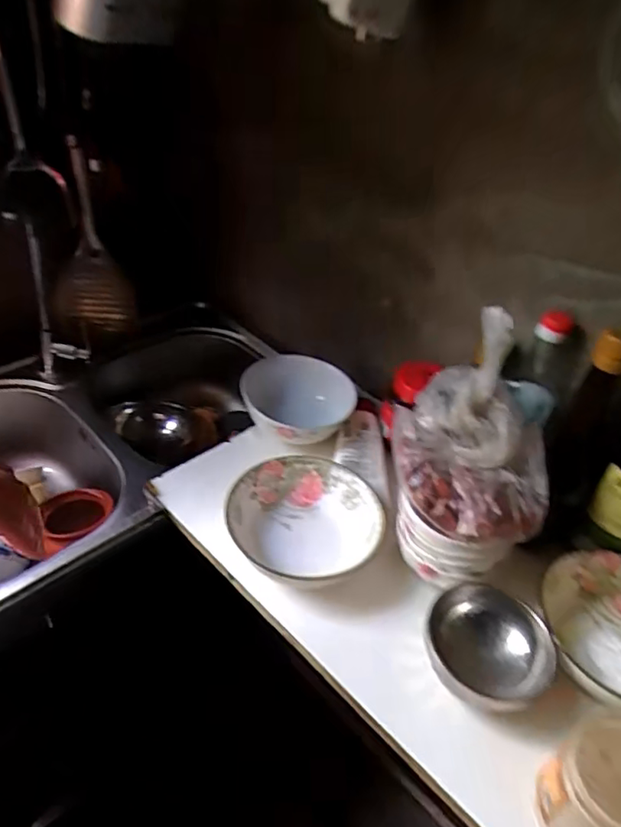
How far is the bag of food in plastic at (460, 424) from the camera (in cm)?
52.9
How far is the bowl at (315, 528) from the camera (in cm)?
64.0
